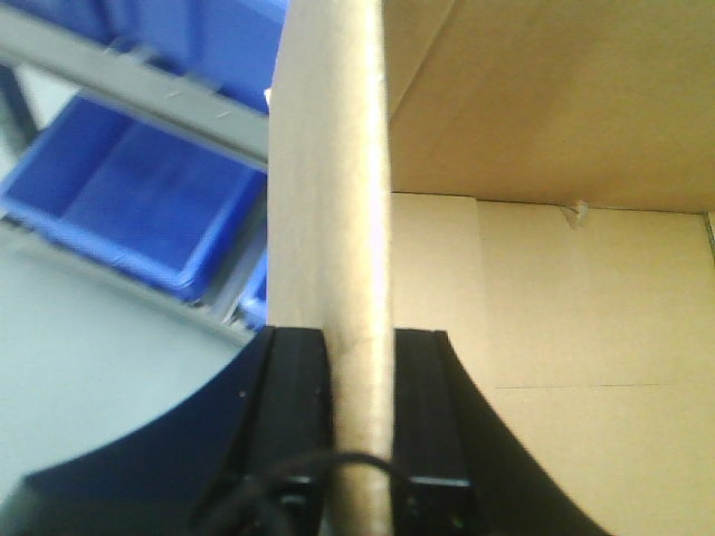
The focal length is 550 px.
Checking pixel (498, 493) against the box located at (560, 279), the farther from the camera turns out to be the box located at (560, 279).
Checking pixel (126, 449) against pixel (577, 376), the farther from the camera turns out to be pixel (577, 376).
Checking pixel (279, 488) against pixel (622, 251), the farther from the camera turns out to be pixel (622, 251).
